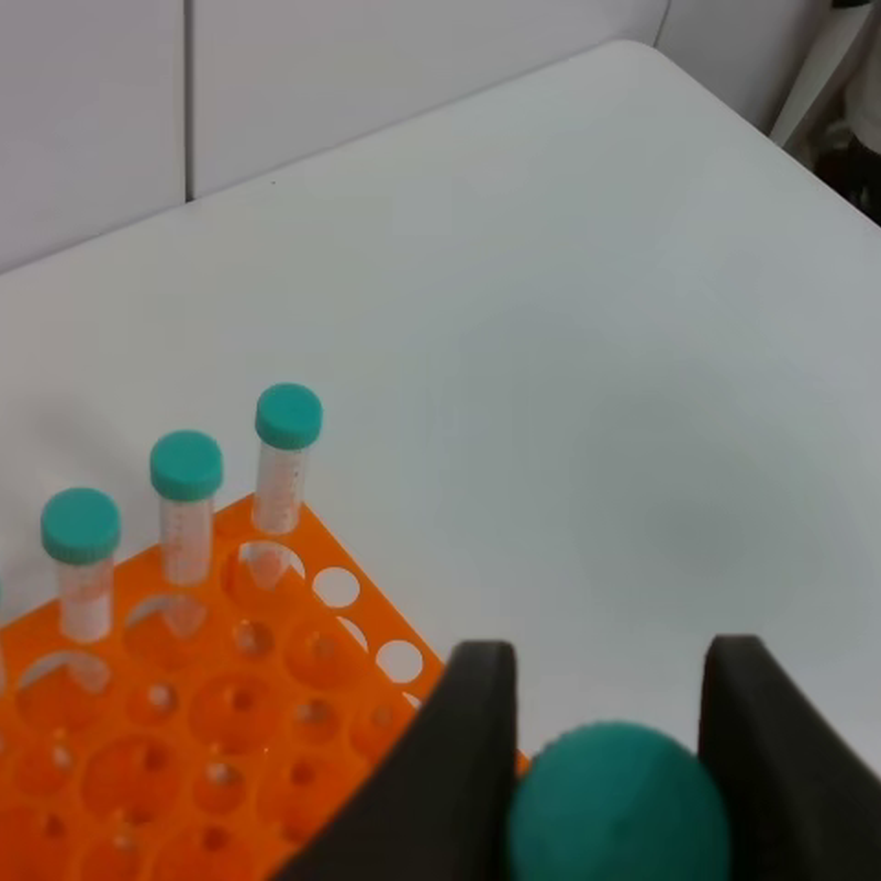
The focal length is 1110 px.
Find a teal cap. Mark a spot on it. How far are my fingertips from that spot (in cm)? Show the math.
Where the fingertips would meet: pixel (609, 715), depth: about 12.4 cm
Teal cap: pixel (617, 808), depth: about 9.3 cm
Forward = object depth - fingertip depth = 9.3 - 12.4 = -3.1 cm
Right of the fingertips: about 0.0 cm
Down from the fingertips: about 0.0 cm
Total distance = sqrt(forward^2 + right^2 + down^2) = sqrt((-3.1)^2 + 0.0^2 + 0.0^2) = 3.1 cm
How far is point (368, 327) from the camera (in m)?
0.47
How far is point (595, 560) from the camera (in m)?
0.43
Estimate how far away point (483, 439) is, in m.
0.45
